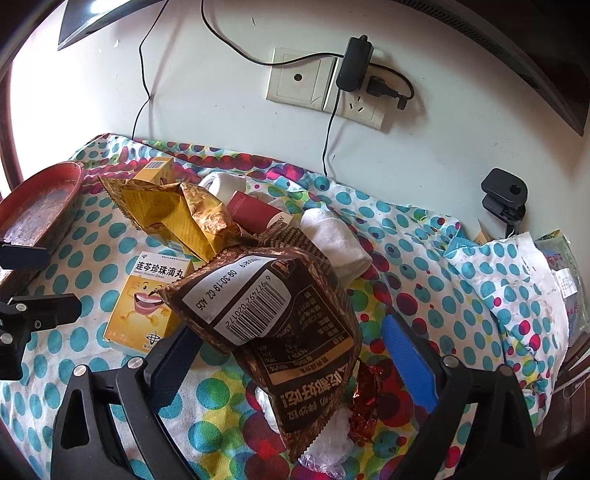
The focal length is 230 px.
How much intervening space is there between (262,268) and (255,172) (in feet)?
0.922

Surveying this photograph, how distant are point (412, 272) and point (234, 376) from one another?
22.9 cm

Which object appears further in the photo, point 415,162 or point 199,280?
point 415,162

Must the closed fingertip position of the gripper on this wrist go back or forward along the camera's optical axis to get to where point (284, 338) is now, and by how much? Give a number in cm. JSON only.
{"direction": "back", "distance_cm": 3.1}

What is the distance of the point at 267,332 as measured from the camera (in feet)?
0.299

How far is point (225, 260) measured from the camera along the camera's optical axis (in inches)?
4.21

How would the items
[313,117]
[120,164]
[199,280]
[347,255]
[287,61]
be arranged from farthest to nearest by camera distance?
1. [120,164]
2. [313,117]
3. [287,61]
4. [347,255]
5. [199,280]

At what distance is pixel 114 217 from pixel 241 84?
0.261 metres

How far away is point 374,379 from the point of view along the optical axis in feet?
0.459

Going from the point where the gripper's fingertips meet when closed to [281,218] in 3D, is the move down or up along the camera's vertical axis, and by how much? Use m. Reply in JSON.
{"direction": "up", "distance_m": 0.063}

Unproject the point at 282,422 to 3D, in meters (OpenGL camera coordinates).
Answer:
(-0.005, -0.079, -0.082)

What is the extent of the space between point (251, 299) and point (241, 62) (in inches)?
13.30

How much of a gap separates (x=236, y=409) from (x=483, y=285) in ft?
1.050

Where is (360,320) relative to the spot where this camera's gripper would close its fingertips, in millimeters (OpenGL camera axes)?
(60, -28, -67)

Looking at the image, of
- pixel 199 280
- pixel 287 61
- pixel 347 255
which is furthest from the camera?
pixel 287 61

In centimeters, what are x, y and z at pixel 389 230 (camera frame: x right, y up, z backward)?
(13.7, 3.0, -30.4)

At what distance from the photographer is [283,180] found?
12.85 inches

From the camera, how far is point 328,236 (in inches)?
7.52

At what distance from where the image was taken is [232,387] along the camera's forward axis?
0.138m

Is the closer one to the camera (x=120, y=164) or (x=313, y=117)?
(x=313, y=117)

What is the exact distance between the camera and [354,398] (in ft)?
0.442

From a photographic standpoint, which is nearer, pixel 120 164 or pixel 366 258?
pixel 366 258

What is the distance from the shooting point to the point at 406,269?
0.837 ft

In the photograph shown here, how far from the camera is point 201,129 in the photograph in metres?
0.328

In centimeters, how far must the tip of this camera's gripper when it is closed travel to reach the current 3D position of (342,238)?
8.6

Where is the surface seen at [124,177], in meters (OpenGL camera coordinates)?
(-0.282, 0.122, -0.285)

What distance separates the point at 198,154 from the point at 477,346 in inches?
19.58
